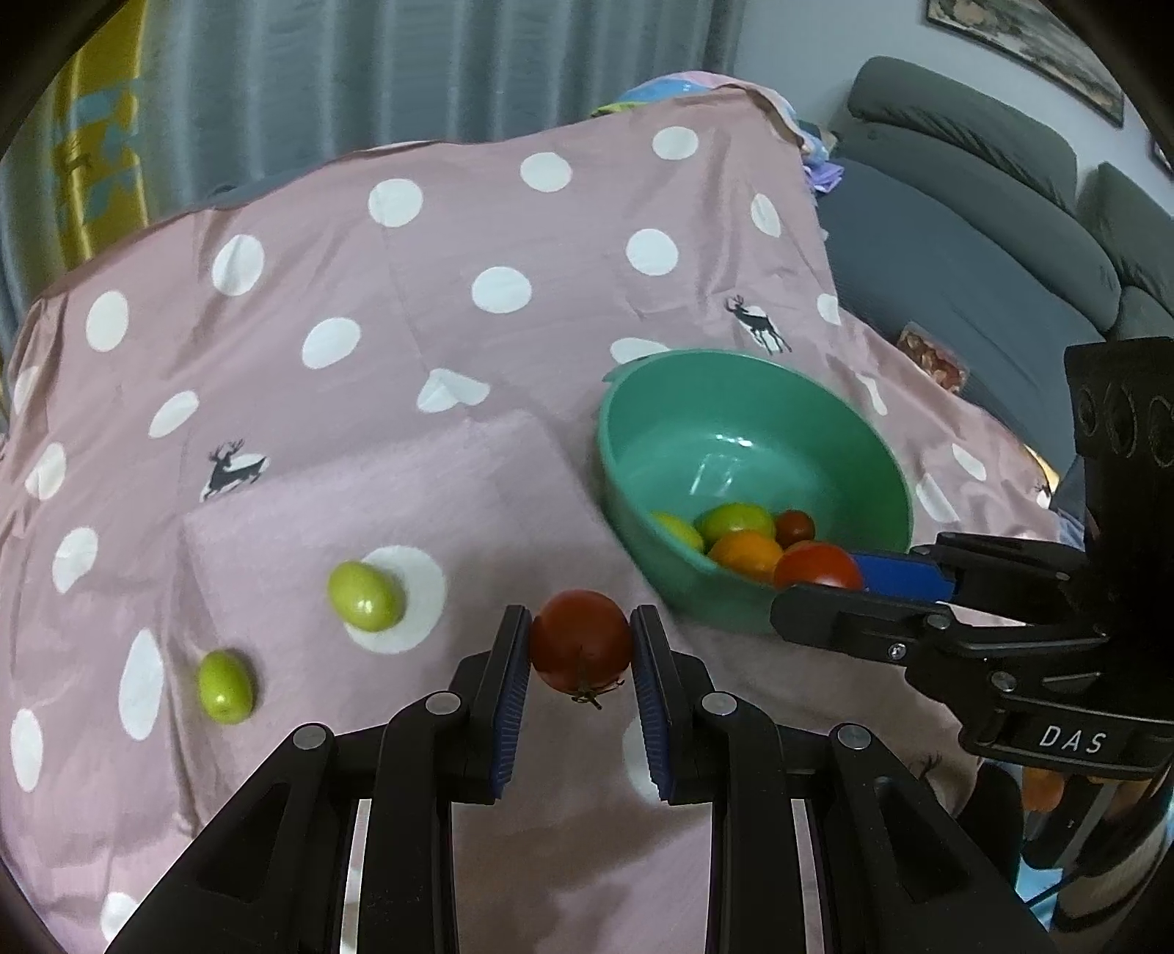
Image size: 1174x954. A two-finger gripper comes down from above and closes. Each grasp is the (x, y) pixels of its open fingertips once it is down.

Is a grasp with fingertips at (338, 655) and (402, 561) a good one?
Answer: Yes

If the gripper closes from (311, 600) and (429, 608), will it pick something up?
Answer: Yes

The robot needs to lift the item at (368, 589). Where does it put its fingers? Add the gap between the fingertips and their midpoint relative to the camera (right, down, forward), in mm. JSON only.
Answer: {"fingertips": [[349, 647], [386, 564]], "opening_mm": 56, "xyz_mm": [-121, 59, 231]}

